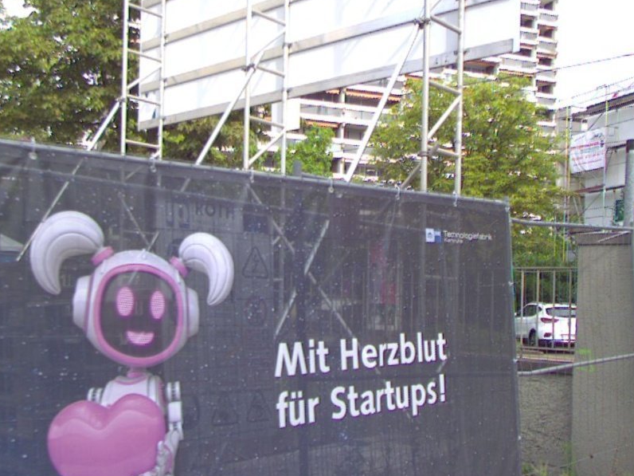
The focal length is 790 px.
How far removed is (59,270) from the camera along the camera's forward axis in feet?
8.86

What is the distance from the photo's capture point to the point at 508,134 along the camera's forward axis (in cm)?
3063

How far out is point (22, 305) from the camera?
8.39ft

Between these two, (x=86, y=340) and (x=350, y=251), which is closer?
(x=86, y=340)

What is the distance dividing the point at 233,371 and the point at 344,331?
2.16ft

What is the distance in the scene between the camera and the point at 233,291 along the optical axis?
3.25m

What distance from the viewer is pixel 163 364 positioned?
293 cm

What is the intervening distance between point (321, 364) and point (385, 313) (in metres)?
0.49

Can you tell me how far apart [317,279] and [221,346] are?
595mm

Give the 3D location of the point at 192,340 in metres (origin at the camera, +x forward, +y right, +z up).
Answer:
(3.05, -0.49, -0.39)

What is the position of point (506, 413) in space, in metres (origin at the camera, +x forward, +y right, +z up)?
(6.61, 1.57, -1.41)

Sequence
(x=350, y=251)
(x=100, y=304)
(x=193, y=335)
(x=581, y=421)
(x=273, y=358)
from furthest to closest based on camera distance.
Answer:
1. (x=581, y=421)
2. (x=350, y=251)
3. (x=273, y=358)
4. (x=193, y=335)
5. (x=100, y=304)

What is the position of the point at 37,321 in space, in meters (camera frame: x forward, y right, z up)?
(2.59, -0.94, -0.27)

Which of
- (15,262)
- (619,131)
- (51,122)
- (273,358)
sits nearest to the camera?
(15,262)

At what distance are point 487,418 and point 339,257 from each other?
3.66 metres

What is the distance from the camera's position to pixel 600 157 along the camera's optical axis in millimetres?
42098

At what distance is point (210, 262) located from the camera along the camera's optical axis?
10.3 ft

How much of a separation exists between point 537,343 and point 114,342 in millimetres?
4662

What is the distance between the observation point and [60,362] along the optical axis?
262cm

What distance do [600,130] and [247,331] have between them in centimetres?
4196

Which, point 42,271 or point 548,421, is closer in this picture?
point 42,271

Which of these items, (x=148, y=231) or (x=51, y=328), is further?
(x=148, y=231)

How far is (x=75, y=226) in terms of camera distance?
9.06 feet
